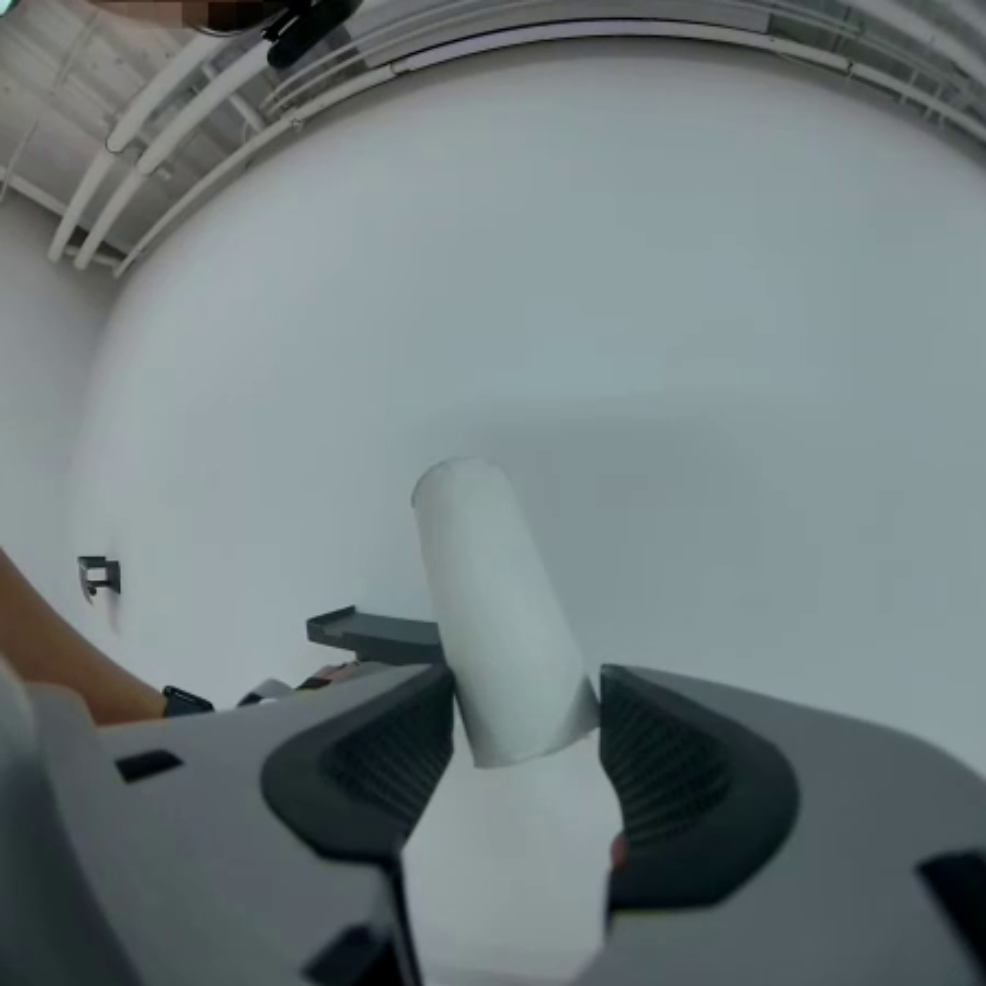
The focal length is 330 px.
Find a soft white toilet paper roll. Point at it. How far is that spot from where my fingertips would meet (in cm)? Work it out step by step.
Where the fingertips would meet: at (508, 656), depth ≈ 10.7 cm
Soft white toilet paper roll: at (529, 702), depth ≈ 9.4 cm
Ahead = object depth - fingertip depth = 9.4 - 10.7 = -1.3 cm
Right of the fingertips ≈ 0.7 cm
Down from the fingertips ≈ 1.0 cm
Straight-line distance = √(ahead² + right² + down²) = √((-1.3)² + 0.7² + 1.0²) = 1.8 cm
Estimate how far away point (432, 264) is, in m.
0.417
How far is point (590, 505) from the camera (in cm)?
35.0
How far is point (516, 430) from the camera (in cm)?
37.2
